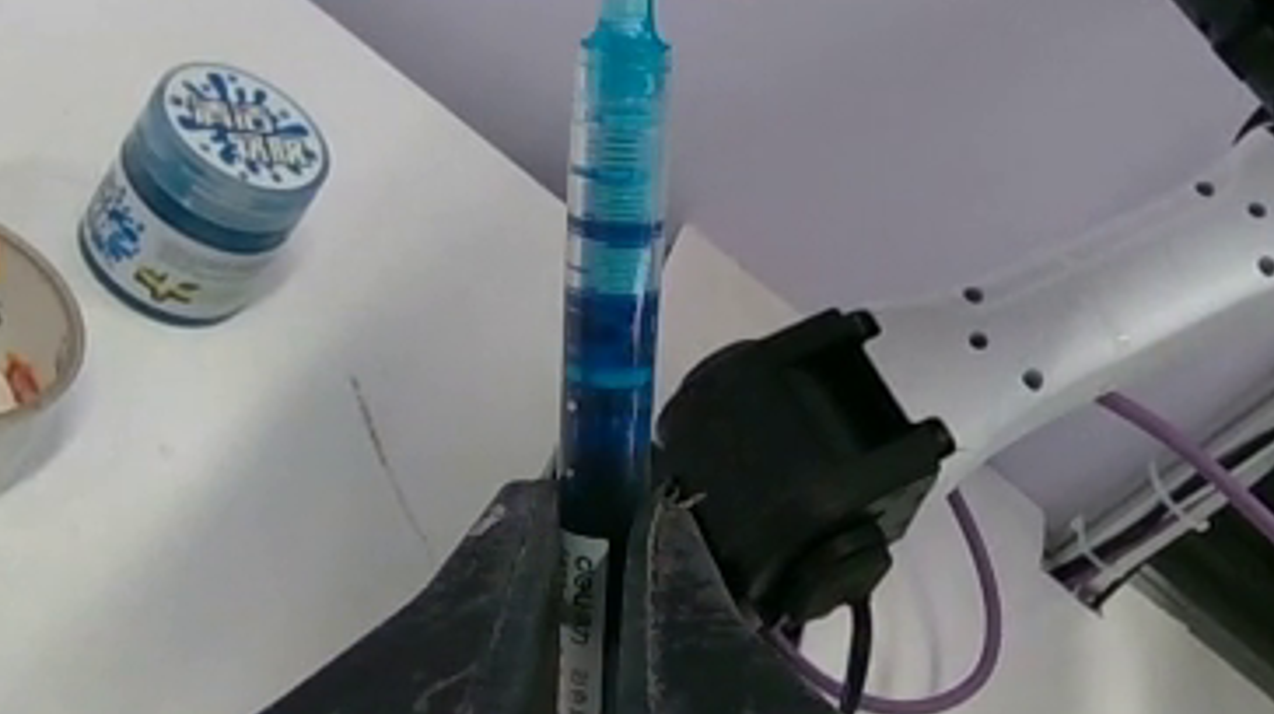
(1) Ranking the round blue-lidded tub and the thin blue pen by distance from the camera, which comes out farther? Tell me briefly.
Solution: The round blue-lidded tub, I'd say.
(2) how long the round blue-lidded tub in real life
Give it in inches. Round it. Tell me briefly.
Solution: Roughly 4 inches.
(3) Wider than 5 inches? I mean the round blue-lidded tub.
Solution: no
